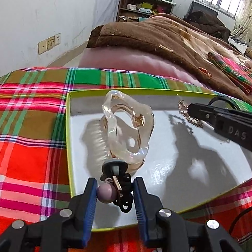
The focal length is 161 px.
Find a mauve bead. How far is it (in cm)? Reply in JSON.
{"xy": [105, 193], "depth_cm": 10.9}
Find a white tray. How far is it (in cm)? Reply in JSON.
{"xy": [169, 170], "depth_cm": 16.9}
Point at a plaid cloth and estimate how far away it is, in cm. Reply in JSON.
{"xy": [12, 149], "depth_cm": 15.3}
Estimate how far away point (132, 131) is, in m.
0.195
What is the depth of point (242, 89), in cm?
47.3
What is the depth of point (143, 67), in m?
0.383
